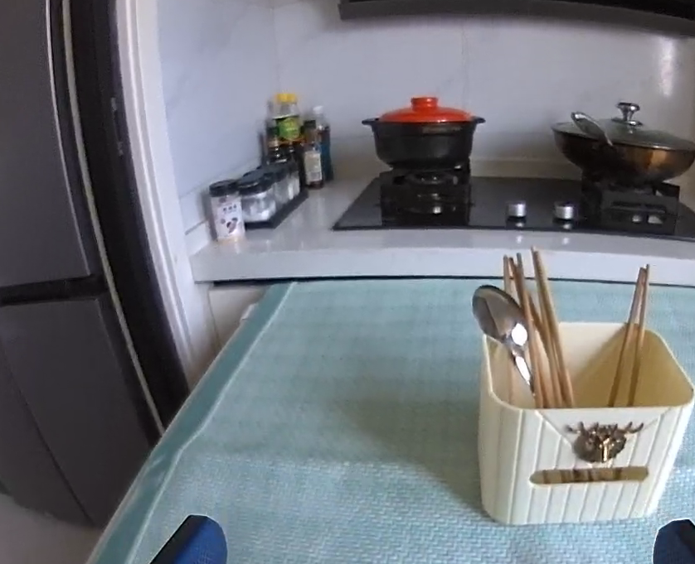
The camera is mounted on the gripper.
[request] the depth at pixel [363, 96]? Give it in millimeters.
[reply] 1304mm
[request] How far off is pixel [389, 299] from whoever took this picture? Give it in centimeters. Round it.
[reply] 78cm
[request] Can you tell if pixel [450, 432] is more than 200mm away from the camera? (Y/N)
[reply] Y
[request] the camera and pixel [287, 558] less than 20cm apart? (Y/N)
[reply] N
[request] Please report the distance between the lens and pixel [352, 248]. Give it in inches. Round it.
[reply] 34in
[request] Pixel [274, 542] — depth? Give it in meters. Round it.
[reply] 0.39m
